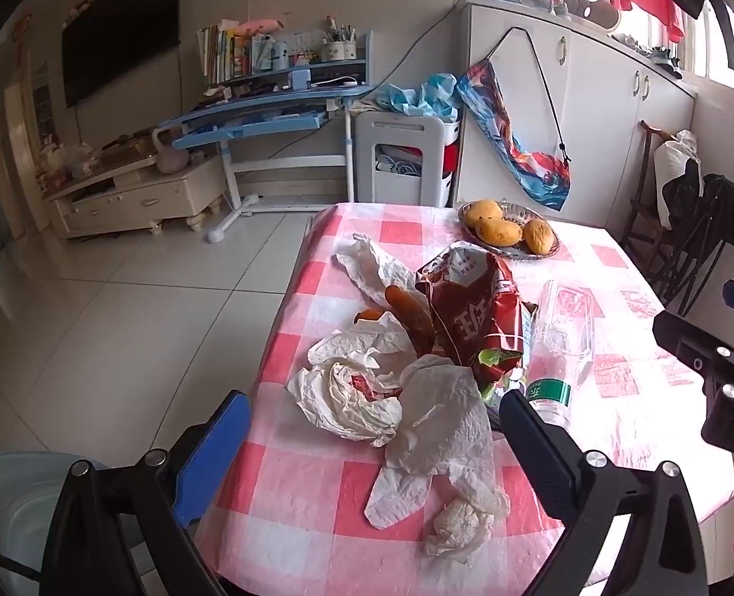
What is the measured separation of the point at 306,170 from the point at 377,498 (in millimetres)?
1511

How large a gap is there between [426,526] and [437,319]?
156 millimetres

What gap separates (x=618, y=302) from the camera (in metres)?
0.303

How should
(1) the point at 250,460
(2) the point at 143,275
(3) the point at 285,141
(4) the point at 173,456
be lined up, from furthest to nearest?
(3) the point at 285,141, (2) the point at 143,275, (1) the point at 250,460, (4) the point at 173,456

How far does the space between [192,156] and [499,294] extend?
154.2 cm

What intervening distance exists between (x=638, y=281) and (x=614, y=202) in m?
1.117

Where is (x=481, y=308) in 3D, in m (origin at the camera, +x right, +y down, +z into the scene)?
(0.087, 0.008, 0.224)

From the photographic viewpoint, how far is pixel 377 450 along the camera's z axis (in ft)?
0.649

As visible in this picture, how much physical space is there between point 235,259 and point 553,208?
1.320 meters

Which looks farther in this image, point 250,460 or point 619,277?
point 619,277

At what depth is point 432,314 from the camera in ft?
0.807

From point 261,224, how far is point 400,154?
686 mm

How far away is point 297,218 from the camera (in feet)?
4.457

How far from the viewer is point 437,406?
17.9 cm

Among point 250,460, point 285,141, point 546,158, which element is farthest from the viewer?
point 285,141

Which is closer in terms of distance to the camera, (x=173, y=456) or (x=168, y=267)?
(x=173, y=456)

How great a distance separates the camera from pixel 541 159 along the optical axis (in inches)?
38.65

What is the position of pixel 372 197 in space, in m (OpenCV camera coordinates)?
(0.020, -0.423, 1.254)

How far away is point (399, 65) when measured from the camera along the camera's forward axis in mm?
1052

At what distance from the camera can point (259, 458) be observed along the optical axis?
18.8 cm

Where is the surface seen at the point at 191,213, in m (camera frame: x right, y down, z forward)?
(-0.812, -0.393, 1.235)

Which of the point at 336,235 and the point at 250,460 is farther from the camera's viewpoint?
the point at 336,235

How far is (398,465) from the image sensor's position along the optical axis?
184mm
